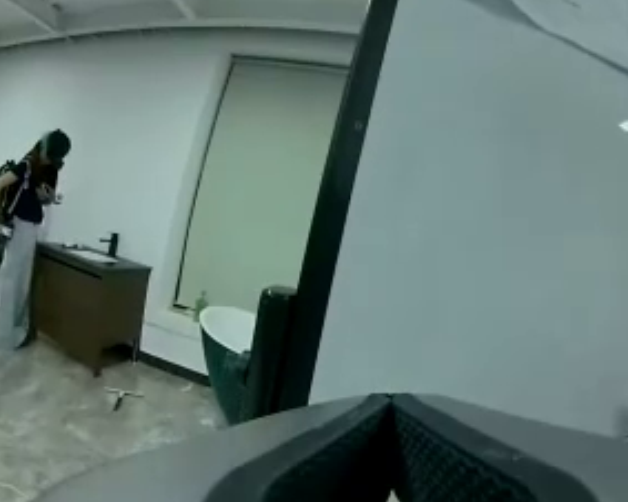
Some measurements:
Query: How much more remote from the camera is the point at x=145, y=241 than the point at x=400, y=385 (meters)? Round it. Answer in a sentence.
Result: With the point at x=400, y=385 set to zero depth, the point at x=145, y=241 sits at 2.3 m.
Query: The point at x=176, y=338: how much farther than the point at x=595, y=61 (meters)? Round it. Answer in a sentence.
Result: Measured from the camera, the point at x=176, y=338 sits behind the point at x=595, y=61 by 2.3 m.
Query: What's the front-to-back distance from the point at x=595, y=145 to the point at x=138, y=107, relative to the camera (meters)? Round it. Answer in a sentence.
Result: The depth offset of the point at x=138, y=107 relative to the point at x=595, y=145 is 2.4 m.
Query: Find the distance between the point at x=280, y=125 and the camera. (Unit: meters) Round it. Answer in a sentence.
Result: The camera is separated from the point at x=280, y=125 by 2.4 m.
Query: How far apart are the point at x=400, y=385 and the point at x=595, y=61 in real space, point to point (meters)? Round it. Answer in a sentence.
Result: The point at x=595, y=61 lies at a distance from the point at x=400, y=385 of about 0.3 m.
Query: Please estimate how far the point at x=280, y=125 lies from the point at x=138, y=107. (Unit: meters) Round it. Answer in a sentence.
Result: The direct distance between the point at x=280, y=125 and the point at x=138, y=107 works out to 1.3 m.
